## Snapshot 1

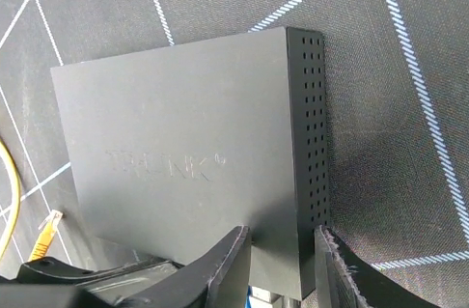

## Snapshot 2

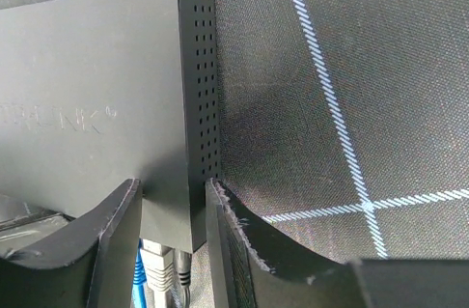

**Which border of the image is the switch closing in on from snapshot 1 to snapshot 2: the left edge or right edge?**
left edge

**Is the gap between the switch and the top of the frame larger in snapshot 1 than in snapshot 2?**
yes

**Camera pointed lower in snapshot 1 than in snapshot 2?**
no

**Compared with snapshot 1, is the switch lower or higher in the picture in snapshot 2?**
higher

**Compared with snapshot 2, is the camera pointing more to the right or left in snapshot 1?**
left

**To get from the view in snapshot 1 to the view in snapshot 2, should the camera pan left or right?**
right

